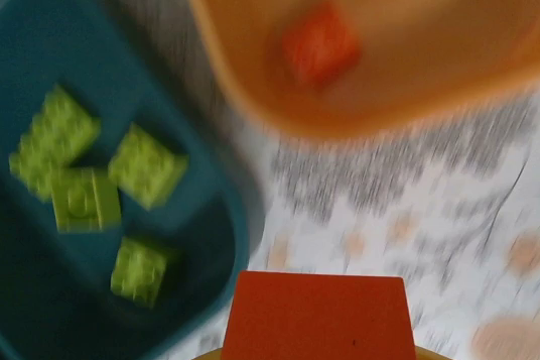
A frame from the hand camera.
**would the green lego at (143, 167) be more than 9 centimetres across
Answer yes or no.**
No.

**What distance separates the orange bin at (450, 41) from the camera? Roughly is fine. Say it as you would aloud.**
Twenty centimetres.

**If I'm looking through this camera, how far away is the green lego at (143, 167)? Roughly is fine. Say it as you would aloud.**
Twenty-two centimetres.

